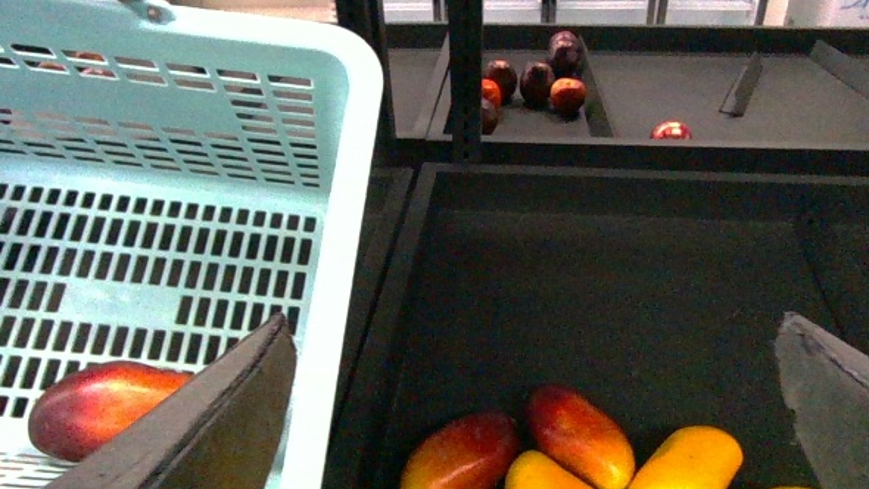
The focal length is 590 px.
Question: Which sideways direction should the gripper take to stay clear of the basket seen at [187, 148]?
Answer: right

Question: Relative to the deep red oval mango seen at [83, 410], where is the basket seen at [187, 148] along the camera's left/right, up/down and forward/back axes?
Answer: right 4.3 cm; up 16.9 cm; forward 4.9 cm

